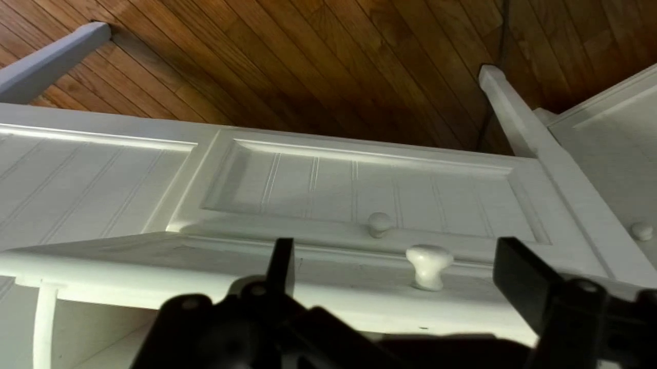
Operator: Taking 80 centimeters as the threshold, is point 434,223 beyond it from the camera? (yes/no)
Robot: no
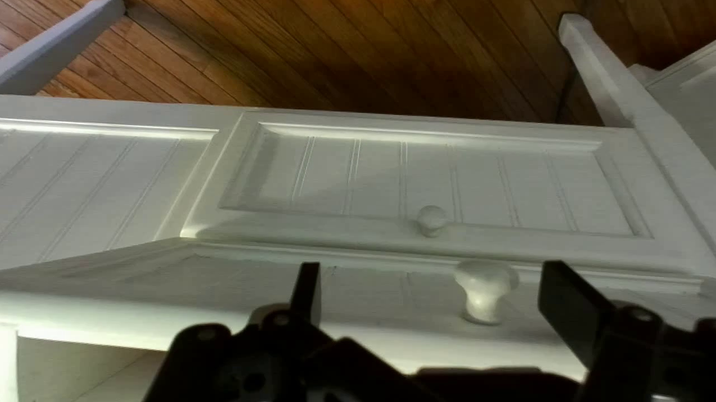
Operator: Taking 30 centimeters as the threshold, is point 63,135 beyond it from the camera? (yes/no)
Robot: yes
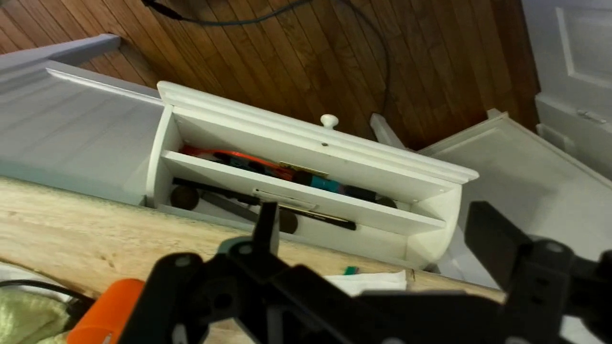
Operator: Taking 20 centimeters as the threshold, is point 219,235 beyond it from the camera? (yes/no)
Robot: yes
